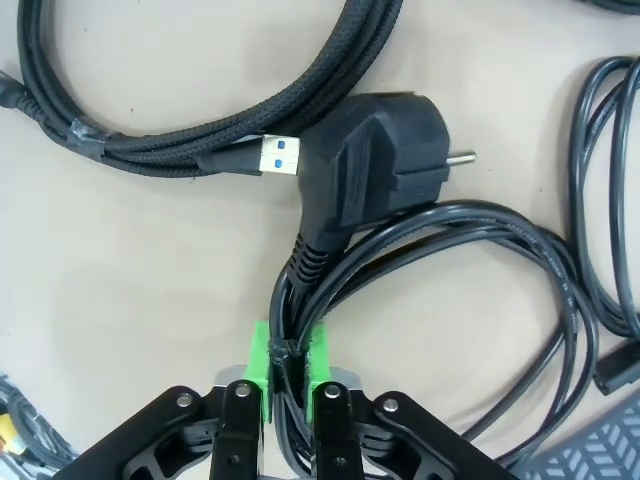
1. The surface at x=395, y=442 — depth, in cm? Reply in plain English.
8.9 centimeters, roughly.
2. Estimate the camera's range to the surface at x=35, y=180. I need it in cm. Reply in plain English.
Maybe 13.4 centimeters.
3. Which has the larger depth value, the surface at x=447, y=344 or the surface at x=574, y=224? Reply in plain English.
The surface at x=447, y=344.
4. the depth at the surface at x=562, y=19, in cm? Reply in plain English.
The camera is 10.2 centimeters from the surface at x=562, y=19.
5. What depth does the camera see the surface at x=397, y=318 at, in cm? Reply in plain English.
About 15.2 centimeters.
